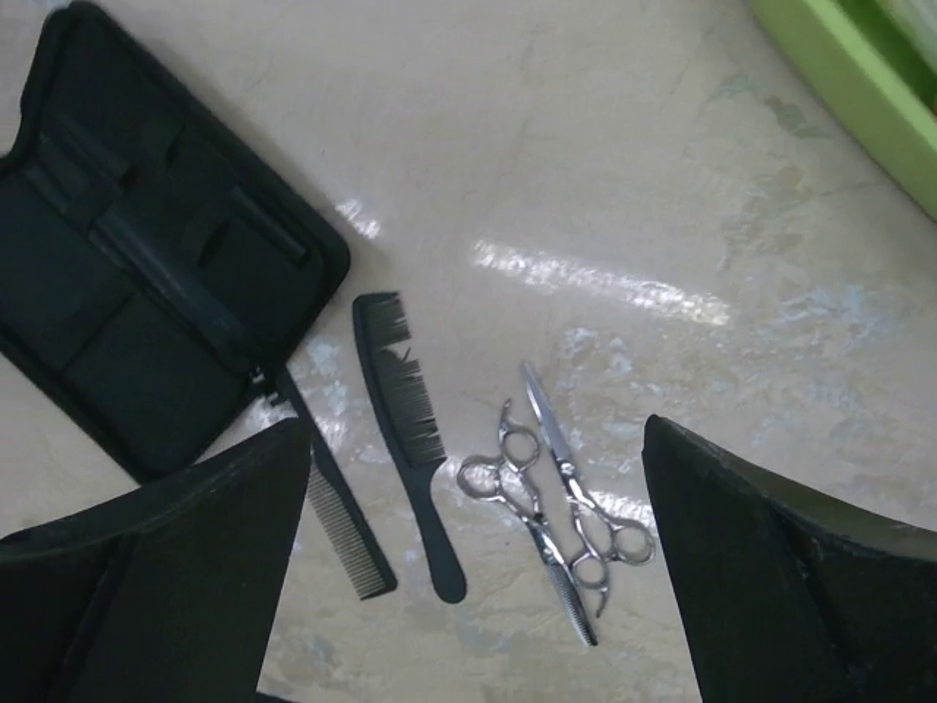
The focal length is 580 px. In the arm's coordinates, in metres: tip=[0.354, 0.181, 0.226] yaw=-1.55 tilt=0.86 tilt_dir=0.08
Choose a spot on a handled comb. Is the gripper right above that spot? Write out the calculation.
Handled comb: pixel (409, 441)
Spot straight below the gripper: (503, 381)
Gap right in the picture ≈ -0.060 m
Gap up in the picture ≈ -0.039 m
Picture right, in the arm's axes = (cos(yaw), sin(yaw)) = (cos(-1.55), sin(-1.55)) = (0.021, -1.000)
Picture up, in the arm's axes = (-sin(yaw), cos(yaw)) = (1.000, 0.021)
Move = gap right × picture right + gap up × picture up = -0.060 × (0.021, -1.000) + (-0.039) × (1.000, 0.021) = (-0.040, 0.059) m
New position = tip + move = (0.354, 0.181) + (-0.040, 0.059) = (0.314, 0.240) m
Distance to move = √((-0.040)² + 0.059²) = 0.071 m
Lined up (within 0.02 m)? 0.071 ≥ 0.02, so no
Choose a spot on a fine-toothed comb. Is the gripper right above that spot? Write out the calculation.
Fine-toothed comb: pixel (344, 519)
Spot straight below the gripper: (503, 381)
Gap right in the picture ≈ -0.104 m
Gap up in the picture ≈ -0.091 m
Picture right, in the arm's axes = (cos(yaw), sin(yaw)) = (cos(-1.55), sin(-1.55)) = (0.021, -1.000)
Picture up, in the arm's axes = (-sin(yaw), cos(yaw)) = (1.000, 0.021)
Move = gap right × picture right + gap up × picture up = -0.104 × (0.021, -1.000) + (-0.091) × (1.000, 0.021) = (-0.093, 0.102) m
New position = tip + move = (0.354, 0.181) + (-0.093, 0.102) = (0.261, 0.283) m
Distance to move = √((-0.093)² + 0.102²) = 0.138 m
Lined up (within 0.02 m)? 0.138 ≥ 0.02, so no
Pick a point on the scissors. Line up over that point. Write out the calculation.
Scissors: pixel (570, 481)
Spot straight below the gripper: (503, 381)
Gap right in the picture ≈ 0.042 m
Gap up in the picture ≈ -0.063 m
Picture right, in the arm's axes = (cos(yaw), sin(yaw)) = (cos(-1.55), sin(-1.55)) = (0.021, -1.000)
Picture up, in the arm's axes = (-sin(yaw), cos(yaw)) = (1.000, 0.021)
Move = gap right × picture right + gap up × picture up = 0.042 × (0.021, -1.000) + (-0.063) × (1.000, 0.021) = (-0.062, -0.043) m
New position = tip + move = (0.354, 0.181) + (-0.062, -0.043) = (0.292, 0.138) m
Distance to move = √((-0.062)² + (-0.043)²) = 0.075 m
Lined up before the move (within 0.02 m)? 0.075 ≥ 0.02, so no
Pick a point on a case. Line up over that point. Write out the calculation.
Case: pixel (147, 293)
Spot straight below the gripper: (503, 381)
Gap right in the picture ≈ -0.226 m
Gap up in the picture ≈ 0.056 m
Picture right, in the arm's axes = (cos(yaw), sin(yaw)) = (cos(-1.55), sin(-1.55)) = (0.021, -1.000)
Picture up, in the arm's axes = (-sin(yaw), cos(yaw)) = (1.000, 0.021)
Move = gap right × picture right + gap up × picture up = -0.226 × (0.021, -1.000) + 0.056 × (1.000, 0.021) = (0.051, 0.227) m
New position = tip + move = (0.354, 0.181) + (0.051, 0.227) = (0.405, 0.408) m
Distance to move = √(0.051² + 0.227²) = 0.233 m
Lined up before the move (within 0.02 m)? 0.233 ≥ 0.02, so no
